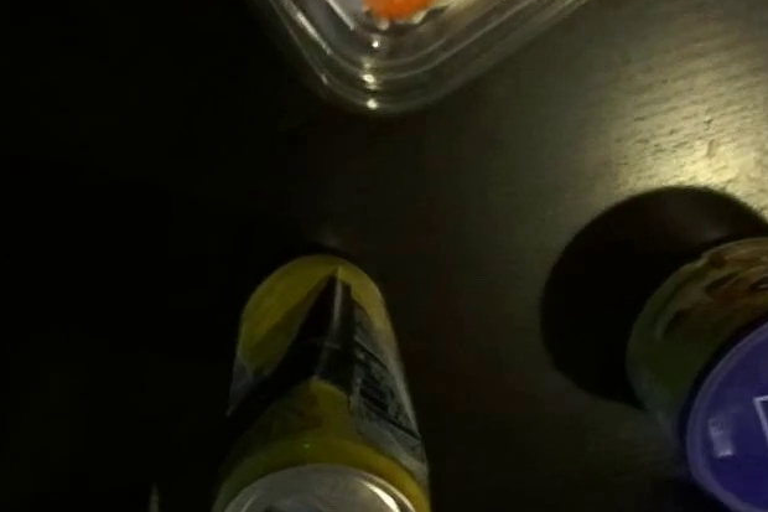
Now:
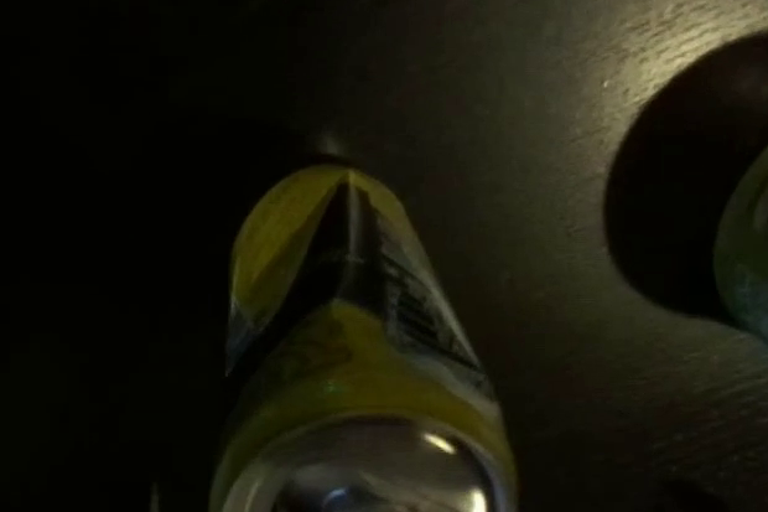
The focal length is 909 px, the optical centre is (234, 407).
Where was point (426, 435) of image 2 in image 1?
[369, 485]
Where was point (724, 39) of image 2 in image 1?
[641, 188]
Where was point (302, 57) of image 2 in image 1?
[312, 170]
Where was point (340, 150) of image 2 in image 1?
[335, 243]
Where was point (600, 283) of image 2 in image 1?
[534, 365]
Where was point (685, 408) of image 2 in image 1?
[597, 471]
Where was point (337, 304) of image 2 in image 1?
[315, 381]
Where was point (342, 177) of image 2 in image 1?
[332, 271]
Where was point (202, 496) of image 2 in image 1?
[196, 506]
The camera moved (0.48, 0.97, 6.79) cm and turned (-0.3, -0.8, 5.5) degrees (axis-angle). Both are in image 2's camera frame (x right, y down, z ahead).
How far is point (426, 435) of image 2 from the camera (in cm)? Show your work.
Match in image 1: (369, 485)
Lens distortion: small
Without the rotation = (369, 485) rotated by (0.3, 0.8, -5.5) degrees = (389, 466)
Disparity in x = 389 - 426 = -37 px
Pixels from centre = 389 - 234 = 155 px
Depth = (focal length * move right - pixels from centre * move ahead) / disparity = (909 * 0.48 - 155 * 6.79) / (-37) = (436.32 - 1052.45) / (-37) = -616.13 / (-37) = 16.7 cm
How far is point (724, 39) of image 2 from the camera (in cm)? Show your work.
Match in image 1: (641, 188)
Lens distortion: small
Without the rotation = (641, 188) rotated by (0.3, 0.8, -5.5) degrees = (634, 143)
Disparity in y = 143 - 39 = 104 px
Pixels from centre = 143 - 407 = -264 px
Depth = (focal length * move down - pixels from centre * move ahead) / disparity = (909 * 0.97 - (-264) * 6.79) / 104 = (881.73 - (-1792.56)) / 104 = 2674.29 / 104 = 25.7 cm
